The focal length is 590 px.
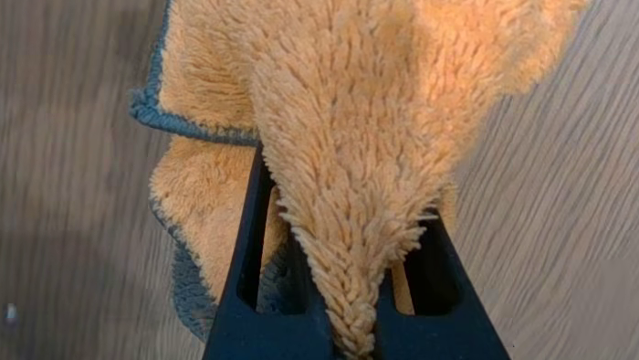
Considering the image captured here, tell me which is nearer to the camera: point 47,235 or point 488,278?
point 47,235

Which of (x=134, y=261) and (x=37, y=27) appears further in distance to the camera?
(x=134, y=261)

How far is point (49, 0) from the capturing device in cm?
30.8

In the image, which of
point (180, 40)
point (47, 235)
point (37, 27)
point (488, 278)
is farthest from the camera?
point (488, 278)

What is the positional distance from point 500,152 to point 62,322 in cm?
32.4

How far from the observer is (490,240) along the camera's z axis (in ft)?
1.347

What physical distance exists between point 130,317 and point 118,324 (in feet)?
0.038

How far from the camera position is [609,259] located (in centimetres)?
43.0

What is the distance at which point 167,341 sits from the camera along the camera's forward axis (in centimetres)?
42.4

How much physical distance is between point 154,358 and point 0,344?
4.42 inches

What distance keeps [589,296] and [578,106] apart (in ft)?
0.504

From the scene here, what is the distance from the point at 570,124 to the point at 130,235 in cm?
29.3

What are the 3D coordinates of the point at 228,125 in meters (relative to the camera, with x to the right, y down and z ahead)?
(-0.021, -0.012, 0.129)

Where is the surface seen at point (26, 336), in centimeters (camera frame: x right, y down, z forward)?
(-21.5, 11.4, 41.1)

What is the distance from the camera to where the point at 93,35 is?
32.0cm

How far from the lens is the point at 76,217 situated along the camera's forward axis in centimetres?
37.1

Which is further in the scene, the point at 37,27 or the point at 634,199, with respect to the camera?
the point at 634,199

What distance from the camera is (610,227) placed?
1.370 ft

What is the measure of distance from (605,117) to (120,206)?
316mm

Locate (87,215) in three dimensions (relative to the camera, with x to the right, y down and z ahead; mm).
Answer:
(-154, 23, 371)

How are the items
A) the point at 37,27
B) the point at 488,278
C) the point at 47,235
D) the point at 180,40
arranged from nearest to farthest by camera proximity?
the point at 180,40, the point at 37,27, the point at 47,235, the point at 488,278

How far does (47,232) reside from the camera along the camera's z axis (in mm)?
375

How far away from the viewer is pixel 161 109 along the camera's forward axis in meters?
0.134
